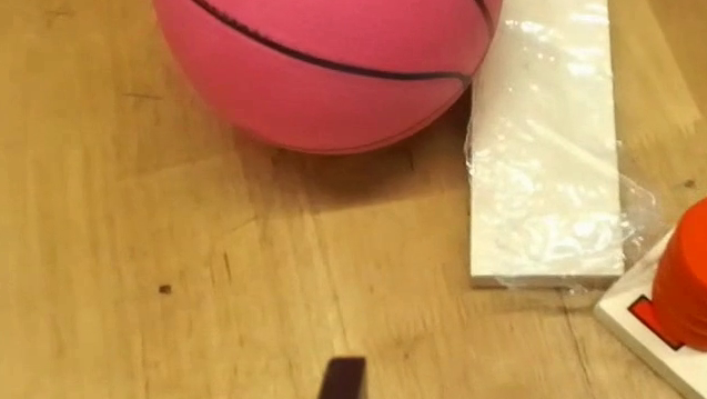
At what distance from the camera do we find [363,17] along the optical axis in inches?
9.53

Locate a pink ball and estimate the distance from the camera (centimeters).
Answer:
[325, 2], 24.0 centimeters

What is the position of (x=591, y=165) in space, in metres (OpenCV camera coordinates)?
(0.085, -0.012, 0.285)

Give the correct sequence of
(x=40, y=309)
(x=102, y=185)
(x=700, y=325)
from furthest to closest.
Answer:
(x=102, y=185)
(x=40, y=309)
(x=700, y=325)

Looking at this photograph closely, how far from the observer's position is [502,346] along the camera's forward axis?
0.28 meters

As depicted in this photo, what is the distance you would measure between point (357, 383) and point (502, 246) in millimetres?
150

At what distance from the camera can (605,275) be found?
0.886ft

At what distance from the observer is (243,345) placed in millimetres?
292

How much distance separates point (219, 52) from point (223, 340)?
0.10 metres

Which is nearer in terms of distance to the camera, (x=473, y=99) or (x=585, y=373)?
(x=585, y=373)

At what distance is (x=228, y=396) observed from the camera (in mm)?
283

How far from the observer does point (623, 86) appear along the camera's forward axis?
0.33 metres

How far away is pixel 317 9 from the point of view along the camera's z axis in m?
0.24

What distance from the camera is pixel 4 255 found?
12.87 inches

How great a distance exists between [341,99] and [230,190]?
0.09m

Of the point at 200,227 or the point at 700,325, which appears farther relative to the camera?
the point at 200,227

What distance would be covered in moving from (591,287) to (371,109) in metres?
0.10

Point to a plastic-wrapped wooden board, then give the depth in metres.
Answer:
(548, 147), 0.291 metres

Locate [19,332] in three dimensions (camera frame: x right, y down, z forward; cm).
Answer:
(-12.1, 4.9, 30.8)
